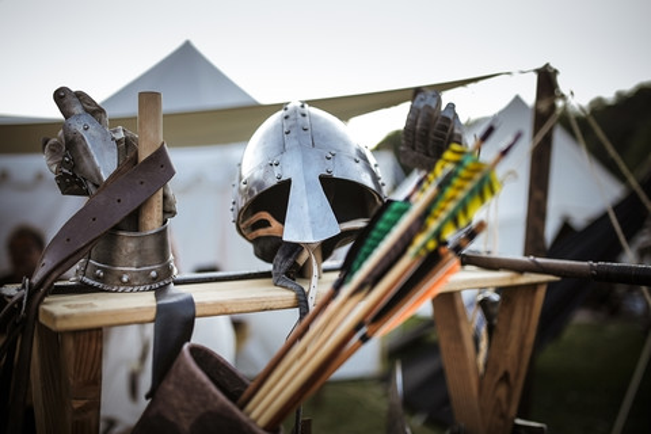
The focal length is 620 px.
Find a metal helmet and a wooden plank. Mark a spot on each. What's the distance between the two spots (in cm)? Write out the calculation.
Metal helmet: pixel (304, 183), depth ~ 100.4 cm
Wooden plank: pixel (223, 300), depth ~ 88.2 cm
Gap across the image ~ 20.5 cm
Depth gap = 100.4 - 88.2 = 12.2 cm
Straight-line distance = sqrt(gap across the image**2 + depth gap**2) = sqrt(20.5**2 + 12.2**2) = 23.9 cm
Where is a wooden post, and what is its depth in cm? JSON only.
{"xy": [540, 163], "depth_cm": 175.4}
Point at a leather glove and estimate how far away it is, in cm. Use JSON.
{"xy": [90, 148], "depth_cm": 87.5}
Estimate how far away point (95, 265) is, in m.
0.899
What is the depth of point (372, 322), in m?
0.678
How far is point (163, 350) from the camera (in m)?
0.835
